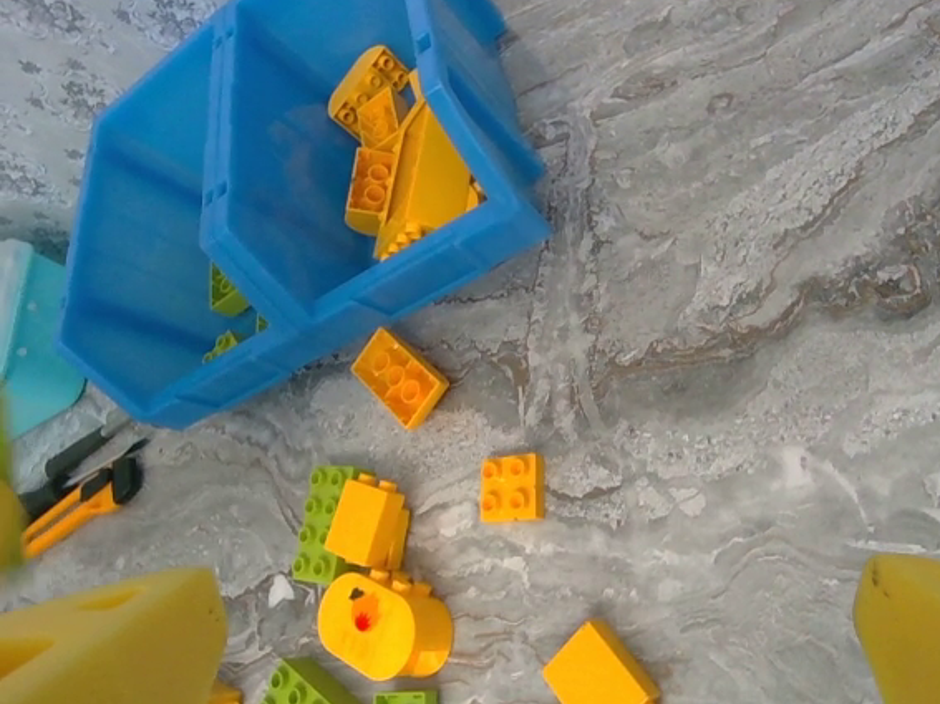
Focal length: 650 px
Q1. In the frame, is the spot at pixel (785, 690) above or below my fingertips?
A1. below

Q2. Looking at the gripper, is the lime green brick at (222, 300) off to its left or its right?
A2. left

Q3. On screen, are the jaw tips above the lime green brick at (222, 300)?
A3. no

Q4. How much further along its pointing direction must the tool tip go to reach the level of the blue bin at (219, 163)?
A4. 305 millimetres

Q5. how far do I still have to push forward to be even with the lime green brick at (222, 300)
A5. 373 millimetres

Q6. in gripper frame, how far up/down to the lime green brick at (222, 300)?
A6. 99 millimetres down

